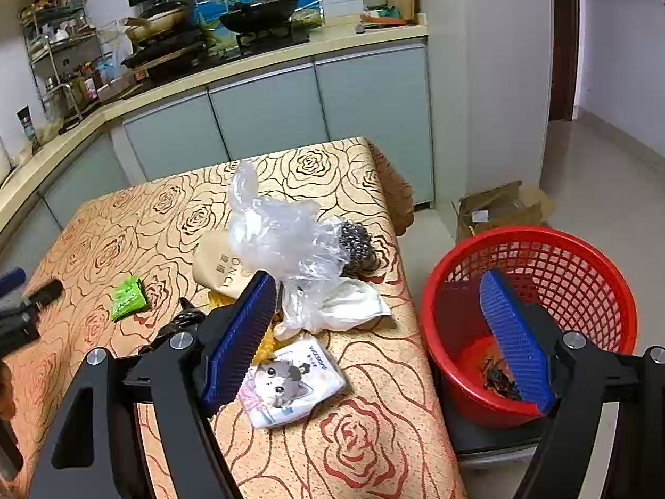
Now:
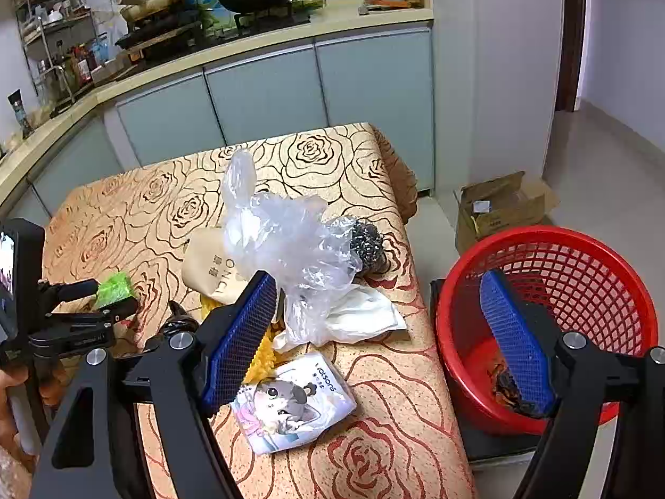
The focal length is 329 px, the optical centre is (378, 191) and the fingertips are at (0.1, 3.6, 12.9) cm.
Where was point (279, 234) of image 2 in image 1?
[278, 229]
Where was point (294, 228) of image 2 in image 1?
[291, 225]
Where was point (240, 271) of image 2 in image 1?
[244, 267]
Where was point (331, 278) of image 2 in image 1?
[323, 269]
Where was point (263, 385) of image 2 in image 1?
[263, 366]
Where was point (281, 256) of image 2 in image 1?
[279, 249]
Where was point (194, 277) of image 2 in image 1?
[203, 274]
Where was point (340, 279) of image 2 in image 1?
[331, 270]
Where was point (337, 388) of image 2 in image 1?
[329, 367]
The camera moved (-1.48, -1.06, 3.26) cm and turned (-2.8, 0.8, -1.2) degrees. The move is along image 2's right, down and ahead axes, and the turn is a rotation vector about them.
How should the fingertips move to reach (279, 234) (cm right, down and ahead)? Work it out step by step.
Match in image 1: (278, 229)
Lens distortion: small
Without the rotation = (278, 229) rotated by (2.8, -0.8, 1.2) degrees = (273, 211)
Shift in y = 211 − 234 = -23 px
Pixels from centre = 211 − 191 = 20 px
Depth = (focal length × move down − pixels from centre × move ahead) / shift = (329 × (-1.06) − 20 × 3.26) / (-23) = (-348.74 − 65.2) / (-23) = -413.94 / (-23) = 18.0 cm
Right of the camera ≈ -5.6 cm
Down from the camera ≈ 2.4 cm
From the fingertips = (right, down, depth) − fingertips = (-5.6, 2.4, 18.0) − (0.1, 3.6, 12.9) = (-5.7, -1.2, 5.1) cm
Between the fingers? no
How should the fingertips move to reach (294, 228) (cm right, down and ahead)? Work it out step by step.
Match in image 1: (291, 225)
Lens distortion: small
Without the rotation = (291, 225) rotated by (2.8, -0.8, 1.2) degrees = (286, 207)
Shift in y = 207 − 228 = -21 px
Pixels from centre = 207 − 191 = 16 px
Depth = (focal length × move down − pixels from centre × move ahead) / shift = (329 × (-1.06) − 16 × 3.26) / (-21) = (-348.74 − 52.16) / (-21) = -400.9 / (-21) = 19.1 cm
Right of the camera = (x − centre x) × depth / focal length = (294 − 378) × 19.1 / 329 = -4.9 cm
Down from the camera = (y − centre y) × depth / focal length = (228 − 191) × 19.1 / 329 = 2.1 cm
From the fingertips = (right, down, depth) − fingertips = (-4.9, 2.1, 19.1) − (0.1, 3.6, 12.9) = (-5.0, -1.5, 6.2) cm
Between the fingers? no
